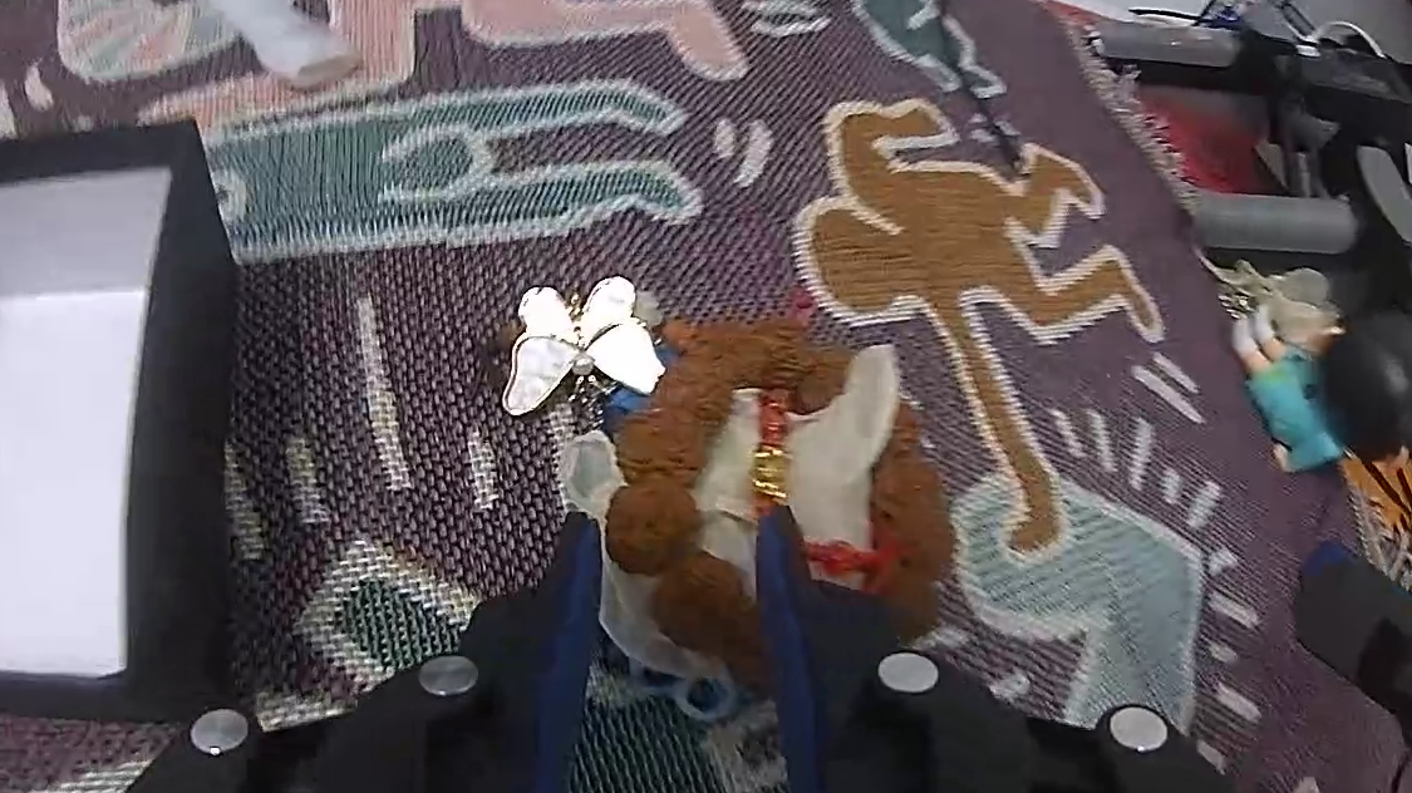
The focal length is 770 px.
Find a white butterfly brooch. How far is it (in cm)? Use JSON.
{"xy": [599, 335], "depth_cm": 18.5}
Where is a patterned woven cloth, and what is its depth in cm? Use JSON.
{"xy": [675, 92], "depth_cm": 27.6}
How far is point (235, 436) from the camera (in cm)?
16.3
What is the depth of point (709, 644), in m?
0.139
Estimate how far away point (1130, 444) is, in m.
0.245
